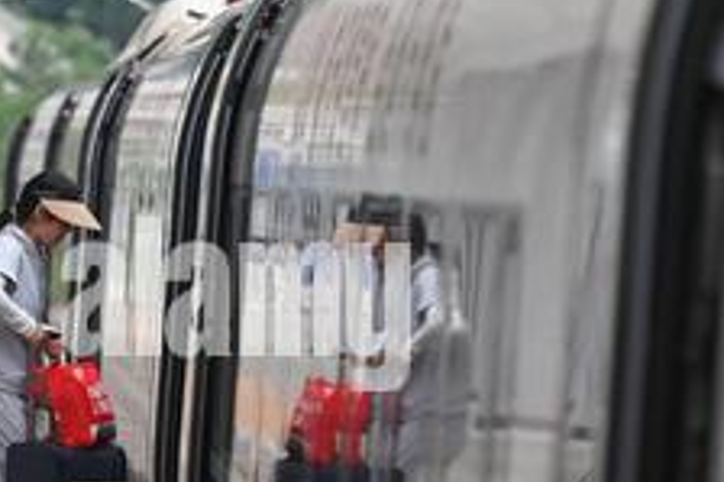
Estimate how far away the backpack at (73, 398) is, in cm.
1343.0
